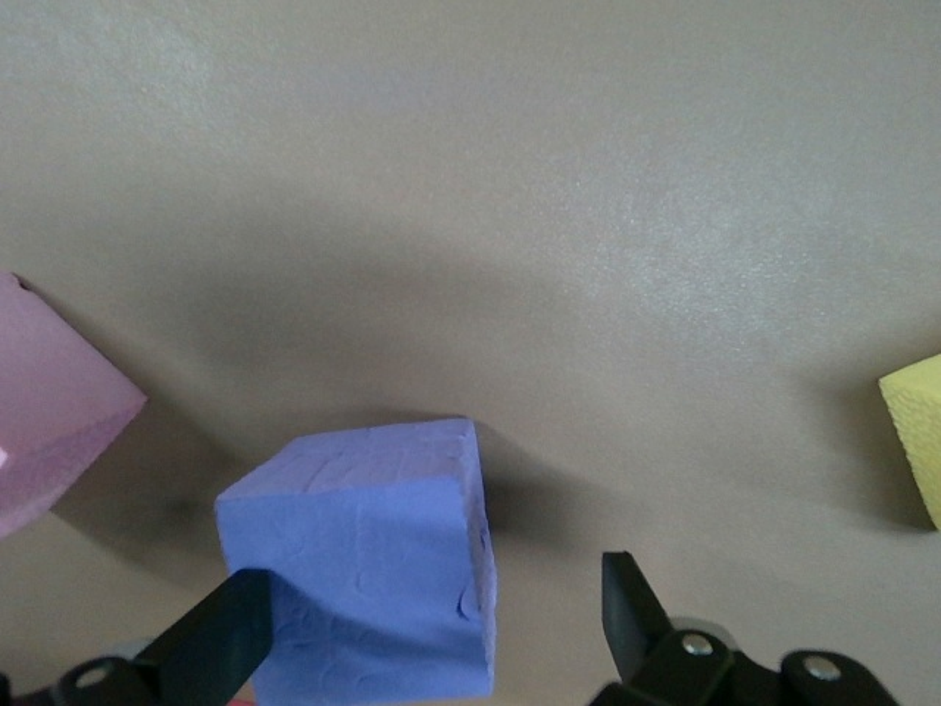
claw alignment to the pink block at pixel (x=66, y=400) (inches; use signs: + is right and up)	[-4, 2]
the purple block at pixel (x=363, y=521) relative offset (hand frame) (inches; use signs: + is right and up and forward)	[-1, 1, -1]
